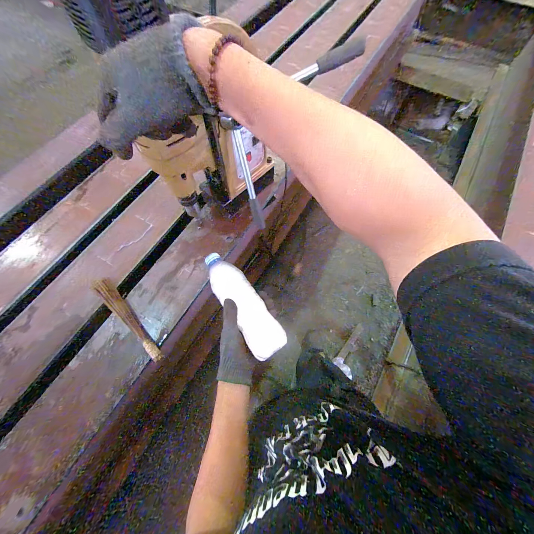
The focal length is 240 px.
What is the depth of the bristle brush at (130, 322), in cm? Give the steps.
Edges: (99, 280), (159, 360)
Real span across the line of sight ≈ 22.6 cm
Apparent span = sqrt((159 - 99)^2 + (360 - 280)^2) = 100 px
Distance = focal length * real span / apparent span = 240 * 22.6 / 100 = 54.2 cm
